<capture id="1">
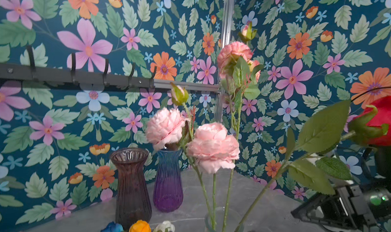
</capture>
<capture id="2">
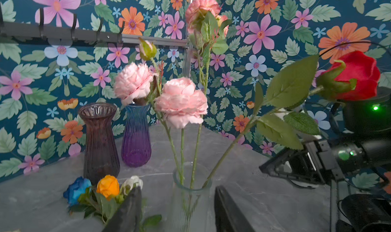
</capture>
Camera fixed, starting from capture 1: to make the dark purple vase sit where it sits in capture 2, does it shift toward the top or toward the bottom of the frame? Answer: toward the top
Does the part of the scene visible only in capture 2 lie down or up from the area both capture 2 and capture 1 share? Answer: down
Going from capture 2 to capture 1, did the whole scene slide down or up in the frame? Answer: down
